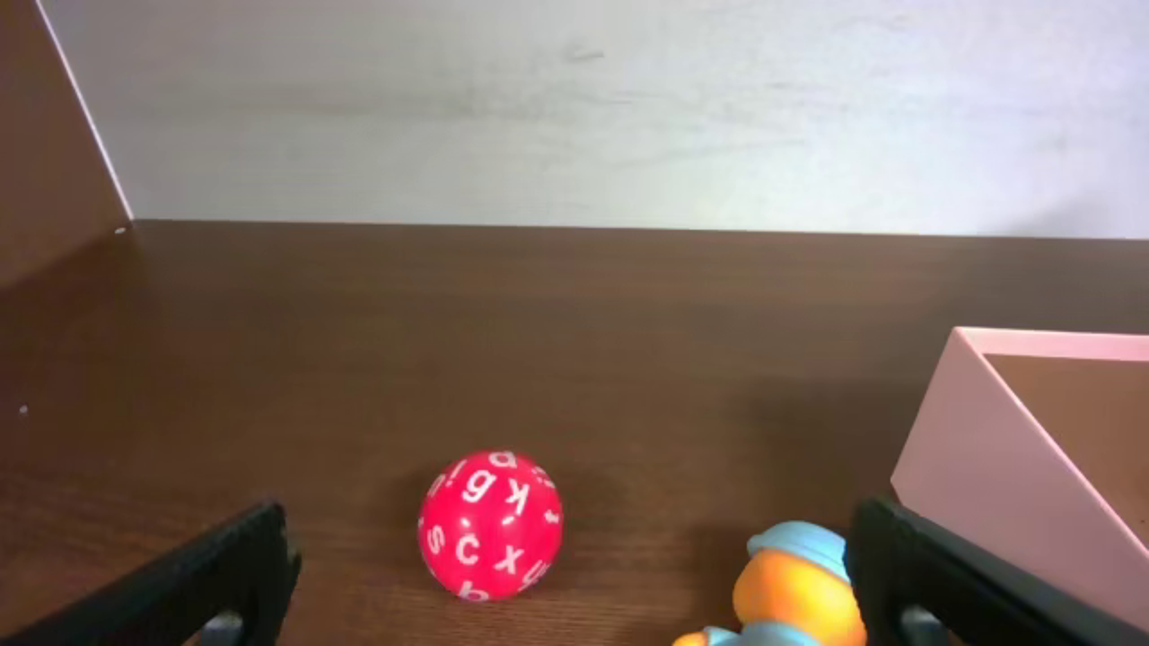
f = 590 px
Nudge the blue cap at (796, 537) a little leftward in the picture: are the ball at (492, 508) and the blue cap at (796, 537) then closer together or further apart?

closer together

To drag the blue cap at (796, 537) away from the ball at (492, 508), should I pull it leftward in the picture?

no

